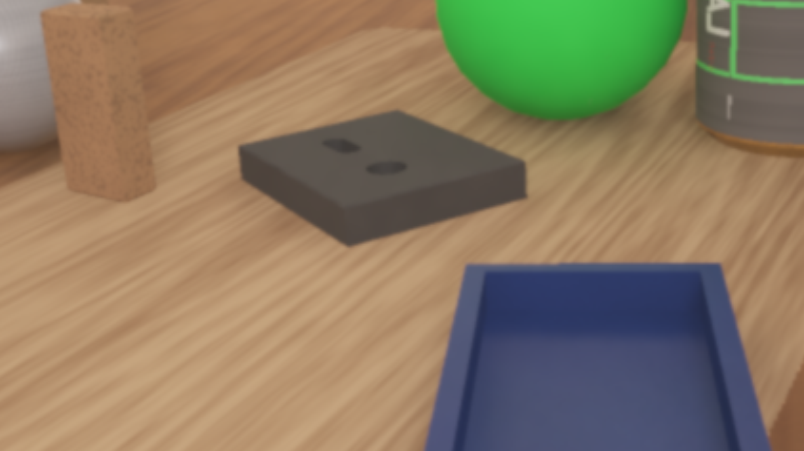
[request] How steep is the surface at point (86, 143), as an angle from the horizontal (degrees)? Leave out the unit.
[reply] 90
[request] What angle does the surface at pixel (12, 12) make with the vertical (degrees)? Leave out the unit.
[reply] 38
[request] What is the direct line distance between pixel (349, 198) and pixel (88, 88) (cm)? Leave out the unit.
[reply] 8.0
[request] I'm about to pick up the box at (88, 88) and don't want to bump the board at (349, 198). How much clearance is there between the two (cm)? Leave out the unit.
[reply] 2.3
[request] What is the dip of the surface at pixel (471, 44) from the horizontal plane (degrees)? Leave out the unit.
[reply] 76
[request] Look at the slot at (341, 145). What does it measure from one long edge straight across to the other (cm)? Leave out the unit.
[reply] 0.7
